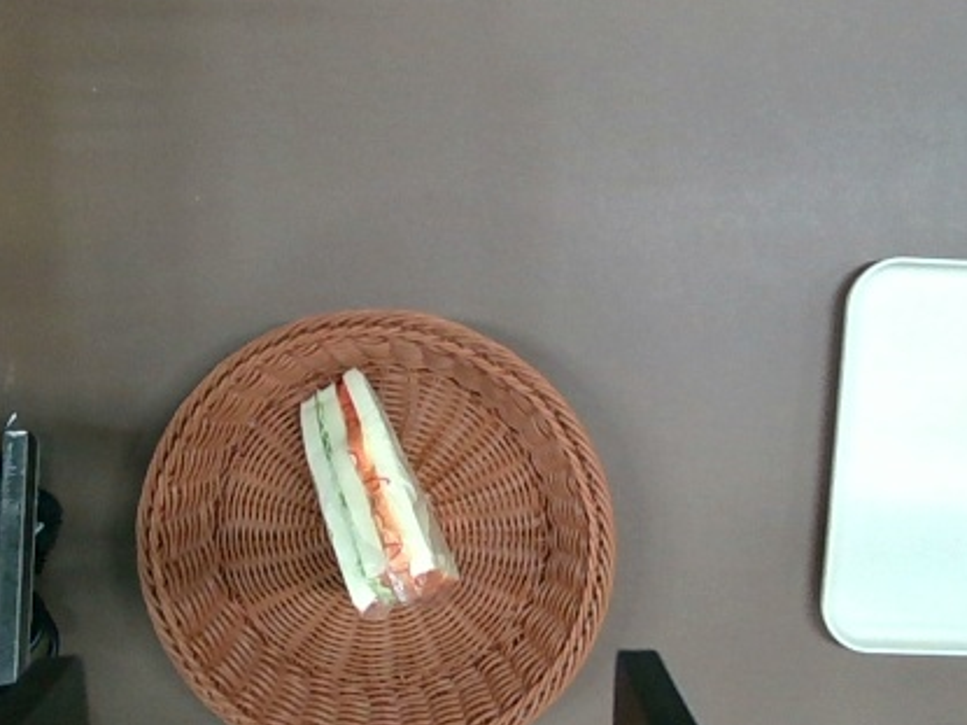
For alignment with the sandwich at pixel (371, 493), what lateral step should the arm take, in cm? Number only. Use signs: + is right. -4
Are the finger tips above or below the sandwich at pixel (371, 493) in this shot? below
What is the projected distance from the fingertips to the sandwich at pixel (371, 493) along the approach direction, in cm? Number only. 34
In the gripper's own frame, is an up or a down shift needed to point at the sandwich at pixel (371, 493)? down
